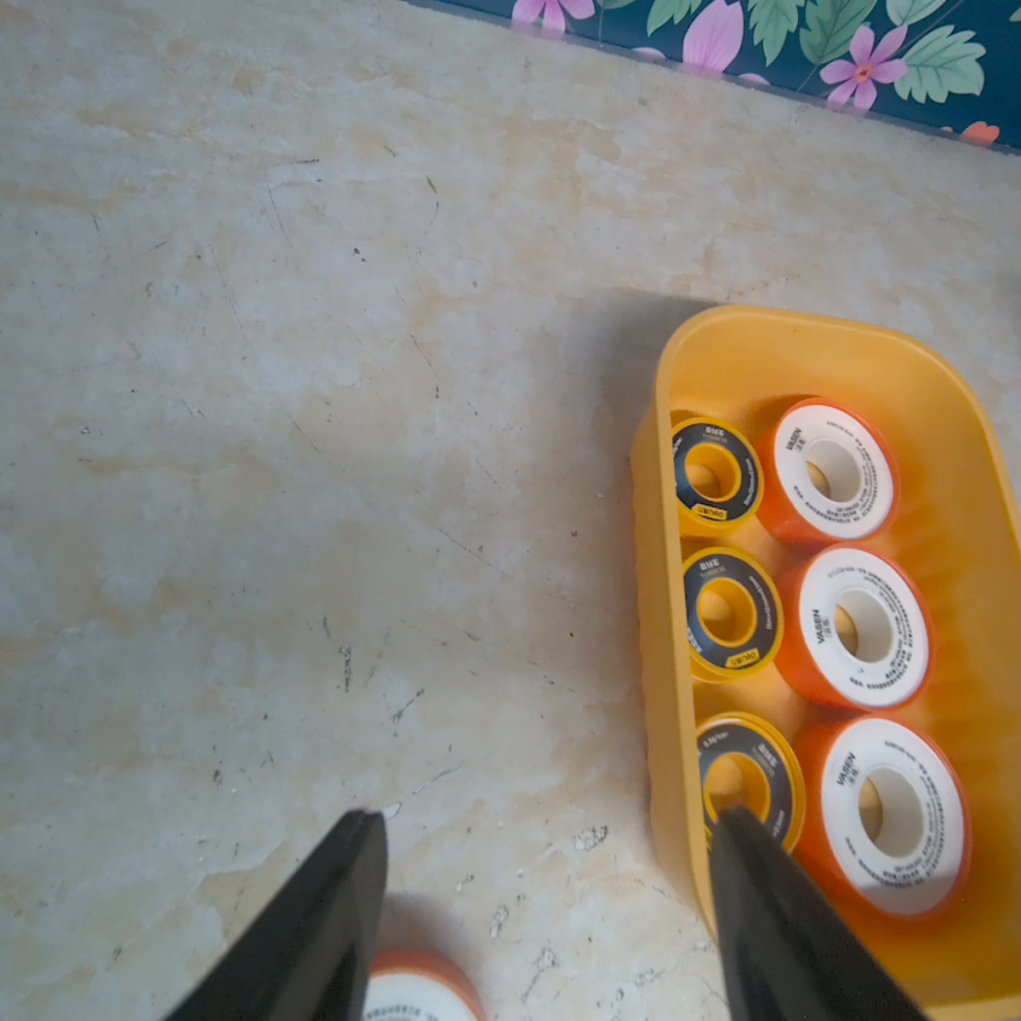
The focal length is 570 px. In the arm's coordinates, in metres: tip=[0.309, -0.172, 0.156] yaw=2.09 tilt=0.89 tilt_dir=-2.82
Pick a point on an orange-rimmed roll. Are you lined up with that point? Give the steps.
Orange-rimmed roll: pixel (825, 459)
Where the gripper would land if lowered straight down: (476, 797)
Error right in the image ~ 0.161 m
Error up in the image ~ 0.140 m
Image right, in the arm's axes = (cos(yaw), sin(yaw)) = (cos(2.09), sin(2.09)) = (-0.496, 0.868)
Image up, in the arm's axes = (-sin(yaw), cos(yaw)) = (-0.868, -0.496)
Move = error right * image right + error up * image up = 0.161 * (-0.496, 0.868) + 0.140 * (-0.868, -0.496) = (-0.201, 0.070) m
Goal = tip + move = (0.309, -0.172) + (-0.201, 0.070) = (0.108, -0.102) m
Distance to move = sqrt((-0.201)**2 + 0.070**2) = 0.213 m
Lined up (within 0.02 m)? 0.213 >= 0.02, so no
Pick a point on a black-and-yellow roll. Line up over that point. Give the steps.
Black-and-yellow roll: pixel (717, 465)
Where the gripper would land if lowered straight down: (476, 797)
Error right in the image ~ 0.108 m
Error up in the image ~ 0.137 m
Image right, in the arm's axes = (cos(yaw), sin(yaw)) = (cos(2.09), sin(2.09)) = (-0.496, 0.868)
Image up, in the arm's axes = (-sin(yaw), cos(yaw)) = (-0.868, -0.496)
Move = error right * image right + error up * image up = 0.108 * (-0.496, 0.868) + 0.137 * (-0.868, -0.496) = (-0.172, 0.026) m
Goal = tip + move = (0.309, -0.172) + (-0.172, 0.026) = (0.137, -0.146) m
Distance to move = sqrt((-0.172)**2 + 0.026**2) = 0.174 m
Lined up before the move (within 0.02 m)? 0.174 >= 0.02, so no
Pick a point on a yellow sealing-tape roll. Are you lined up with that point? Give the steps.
Yellow sealing-tape roll: pixel (746, 756)
Where the gripper would land if lowered straight down: (476, 797)
Error right in the image ~ 0.108 m
Error up in the image ~ 0.013 m
Image right, in the arm's axes = (cos(yaw), sin(yaw)) = (cos(2.09), sin(2.09)) = (-0.496, 0.868)
Image up, in the arm's axes = (-sin(yaw), cos(yaw)) = (-0.868, -0.496)
Move = error right * image right + error up * image up = 0.108 * (-0.496, 0.868) + 0.013 * (-0.868, -0.496) = (-0.065, 0.087) m
Goal = tip + move = (0.309, -0.172) + (-0.065, 0.087) = (0.244, -0.085) m
Distance to move = sqrt((-0.065)**2 + 0.087**2) = 0.109 m
Lined up (within 0.02 m)? 0.109 >= 0.02, so no
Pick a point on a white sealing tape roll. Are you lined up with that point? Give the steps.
White sealing tape roll: pixel (899, 852)
Where the gripper would land if lowered straight down: (476, 797)
Error right in the image ~ 0.168 m
Error up in the image ~ -0.021 m
Image right, in the arm's axes = (cos(yaw), sin(yaw)) = (cos(2.09), sin(2.09)) = (-0.496, 0.868)
Image up, in the arm's axes = (-sin(yaw), cos(yaw)) = (-0.868, -0.496)
Move = error right * image right + error up * image up = 0.168 * (-0.496, 0.868) + (-0.021) * (-0.868, -0.496) = (-0.065, 0.156) m
Goal = tip + move = (0.309, -0.172) + (-0.065, 0.156) = (0.244, -0.016) m
Distance to move = sqrt((-0.065)**2 + 0.156**2) = 0.169 m
Lined up (within 0.02 m)? 0.169 >= 0.02, so no
